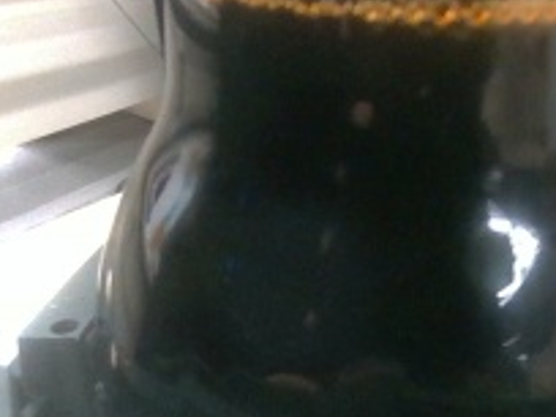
Input: How far into the scene is the bottle at column 404, row 233, counting from the camera? A rough figure will do. Tell me briefly.
Output: The depth is 59 millimeters.
Input: depth of the spot at pixel column 197, row 137
A rough figure will do. Tell me briefly.
Output: Its depth is about 66 millimeters.
Input: So how far away from us is the spot at pixel column 66, row 143 in this picture? A rough figure will do. Tell me briefly.
Output: Around 1943 millimeters.
Input: Let me know the depth of the spot at pixel column 159, row 173. A rough figure will do. Tell me briefly.
Output: That's 69 millimeters.
